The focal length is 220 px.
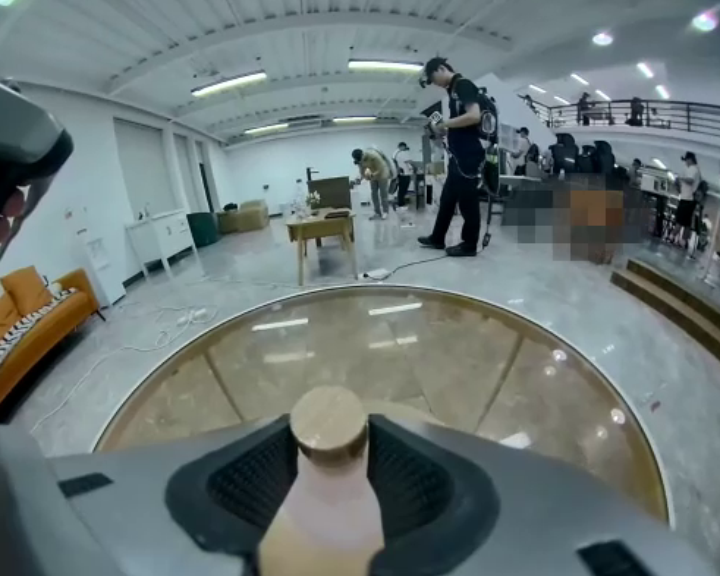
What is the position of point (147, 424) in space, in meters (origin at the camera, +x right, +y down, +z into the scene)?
(-0.269, 0.172, 0.177)

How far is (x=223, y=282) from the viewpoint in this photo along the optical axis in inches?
68.56

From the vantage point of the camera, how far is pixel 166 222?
2.43 metres

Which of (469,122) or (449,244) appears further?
(449,244)

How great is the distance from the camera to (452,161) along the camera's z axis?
166.6cm

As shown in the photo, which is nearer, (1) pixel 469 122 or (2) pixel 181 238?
(1) pixel 469 122

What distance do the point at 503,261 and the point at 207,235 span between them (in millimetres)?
4514

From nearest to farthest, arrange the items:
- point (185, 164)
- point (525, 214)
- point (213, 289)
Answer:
point (213, 289) → point (525, 214) → point (185, 164)

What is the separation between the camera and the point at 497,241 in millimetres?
2380

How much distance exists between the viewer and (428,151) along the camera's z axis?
5091 mm

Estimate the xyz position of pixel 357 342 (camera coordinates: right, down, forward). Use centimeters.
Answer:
(-0.4, 9.8, 39.1)

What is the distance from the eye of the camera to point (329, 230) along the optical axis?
1.39 meters

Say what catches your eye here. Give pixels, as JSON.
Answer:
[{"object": "container", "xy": [320, 515]}, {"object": "orange sofa", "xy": [15, 317]}, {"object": "round wooden lid", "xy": [329, 421]}, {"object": "glass table", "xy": [455, 305]}]

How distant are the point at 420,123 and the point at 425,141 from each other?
51.4 cm

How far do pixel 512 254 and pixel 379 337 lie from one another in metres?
2.17

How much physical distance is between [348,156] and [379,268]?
4.41 m

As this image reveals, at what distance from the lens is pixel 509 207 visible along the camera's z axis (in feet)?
10.02

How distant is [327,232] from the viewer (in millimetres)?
1398
